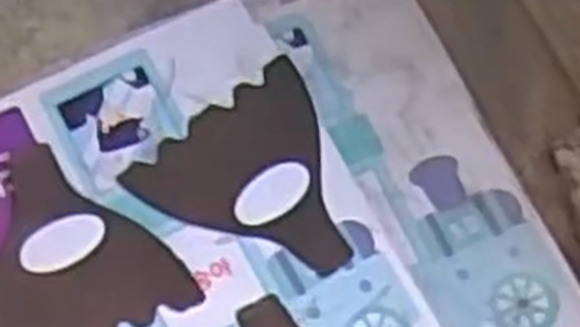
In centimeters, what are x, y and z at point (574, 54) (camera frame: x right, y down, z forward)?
(17.5, -6.7, 71.3)

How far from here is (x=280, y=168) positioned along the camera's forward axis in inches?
26.92

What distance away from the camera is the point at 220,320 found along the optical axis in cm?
64.6

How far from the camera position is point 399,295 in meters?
0.652

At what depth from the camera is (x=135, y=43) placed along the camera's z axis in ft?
2.371

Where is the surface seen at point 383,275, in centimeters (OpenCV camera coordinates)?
(5.3, 6.3, 65.6)

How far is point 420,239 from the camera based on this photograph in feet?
2.193

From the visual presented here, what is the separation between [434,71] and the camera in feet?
2.342

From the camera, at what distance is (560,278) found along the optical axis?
650 millimetres

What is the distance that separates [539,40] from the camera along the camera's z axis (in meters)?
0.721

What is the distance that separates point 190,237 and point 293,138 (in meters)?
0.087

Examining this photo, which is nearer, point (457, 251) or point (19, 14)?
point (457, 251)

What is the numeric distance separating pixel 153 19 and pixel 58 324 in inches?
7.99

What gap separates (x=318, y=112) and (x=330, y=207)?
63 mm

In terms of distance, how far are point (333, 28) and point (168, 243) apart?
0.569ft

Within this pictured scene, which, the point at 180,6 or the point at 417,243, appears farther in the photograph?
the point at 180,6

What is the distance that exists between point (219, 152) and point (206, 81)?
0.046 m

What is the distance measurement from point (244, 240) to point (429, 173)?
0.117 metres

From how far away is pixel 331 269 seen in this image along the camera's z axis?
0.656 meters

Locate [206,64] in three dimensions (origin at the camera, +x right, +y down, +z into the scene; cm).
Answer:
(-5.1, -6.0, 71.1)

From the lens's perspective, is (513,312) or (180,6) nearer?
(513,312)
